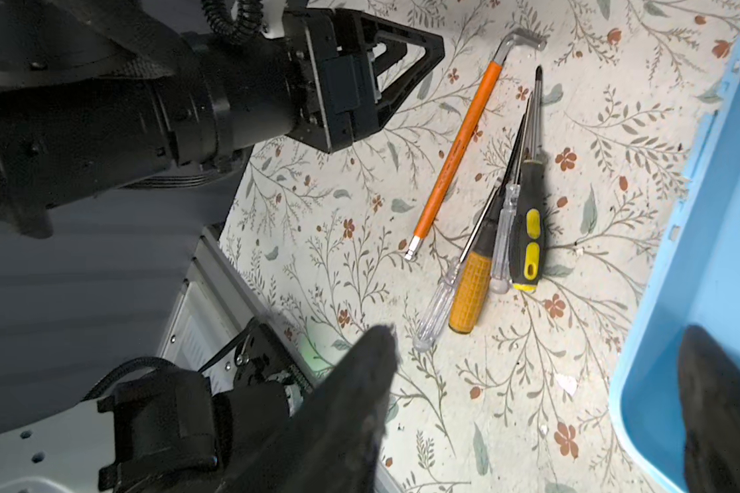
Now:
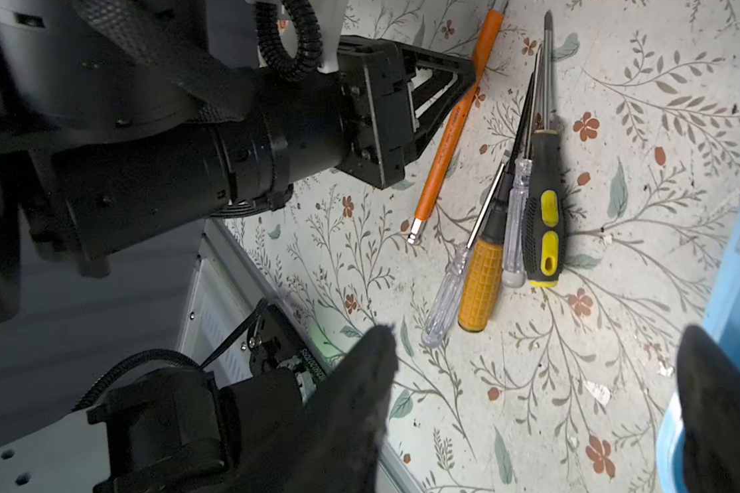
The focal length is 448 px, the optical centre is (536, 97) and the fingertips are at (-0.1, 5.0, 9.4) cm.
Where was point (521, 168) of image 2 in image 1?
[510, 192]
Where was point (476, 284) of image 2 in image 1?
[467, 290]
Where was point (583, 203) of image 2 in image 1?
[561, 222]
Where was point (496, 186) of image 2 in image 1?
[488, 207]
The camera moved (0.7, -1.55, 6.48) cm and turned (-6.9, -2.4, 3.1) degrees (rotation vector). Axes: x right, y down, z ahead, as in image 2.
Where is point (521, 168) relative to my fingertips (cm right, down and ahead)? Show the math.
Same point in image 1: (510, 192)
Lens distortion: small, but non-square pixels can throw off triangulation
Estimated depth ~ 28.1 cm
Right of the camera ~ -0.9 cm
Down from the camera ~ 4.2 cm
From the fingertips = (right, down, depth) - fingertips = (-0.9, 4.2, 28.1) - (-0.1, 5.0, 9.4) = (-0.8, -0.8, 18.7) cm
Would closing now pinch that exact spot? no
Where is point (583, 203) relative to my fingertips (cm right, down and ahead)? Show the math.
Same point in image 1: (561, 222)
Lens distortion: small, but non-square pixels can throw off triangulation
Estimated depth ~ 26.8 cm
Right of the camera ~ 2.8 cm
Down from the camera ~ 6.0 cm
From the fingertips = (right, down, depth) - fingertips = (2.8, 6.0, 26.8) - (-0.1, 5.0, 9.4) = (2.9, 1.0, 17.4) cm
Would closing now pinch that exact spot? no
